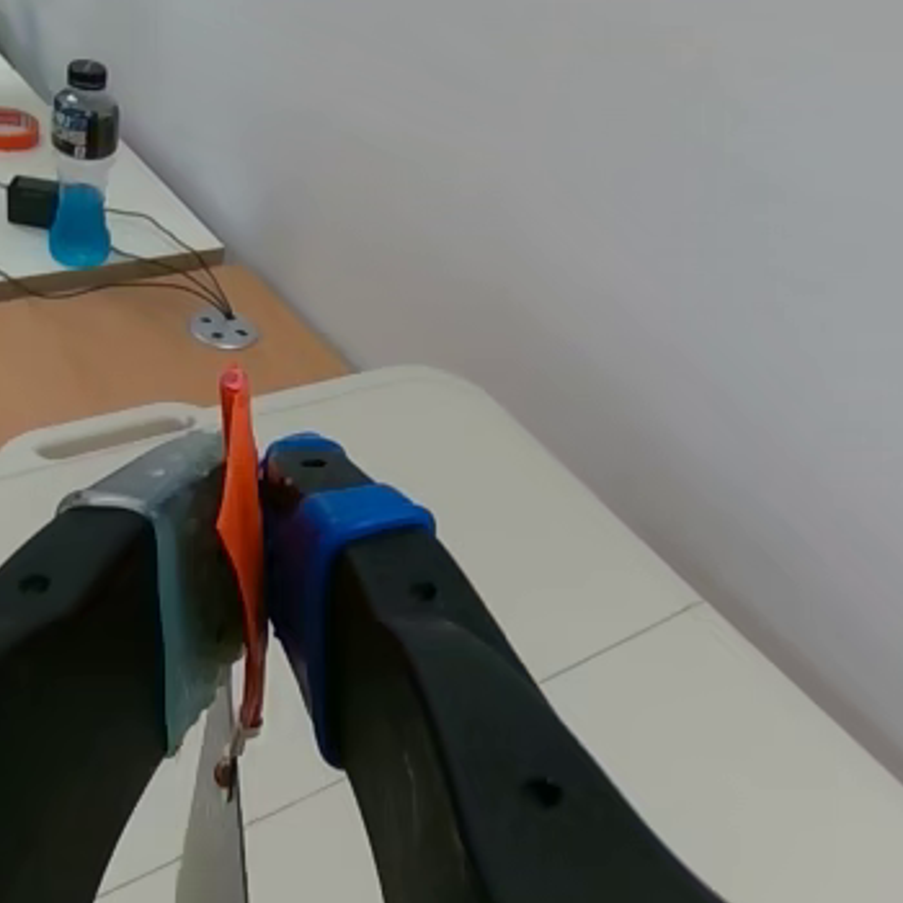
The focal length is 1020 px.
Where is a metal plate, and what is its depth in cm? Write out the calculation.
Location: (228, 334)
Edges: (193, 321), (257, 340)
Apparent size = sqrt((257 - 193)^2 + (340 - 321)^2) = 67 px
Physical size: about 7.4 cm
Depth = focal length * physical size / apparent size = 1020 * 7.4 / 67 = 112.7 cm
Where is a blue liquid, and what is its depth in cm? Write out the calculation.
Location: (78, 238)
Edges: (79, 187), (79, 267)
Apparent size = 267 - 187 = 80 px
Physical size: about 8.8 cm
Depth = focal length * physical size / apparent size = 1020 * 8.8 / 80 = 112.2 cm
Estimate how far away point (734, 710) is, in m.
0.57
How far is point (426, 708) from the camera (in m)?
0.07
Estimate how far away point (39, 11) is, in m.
1.52
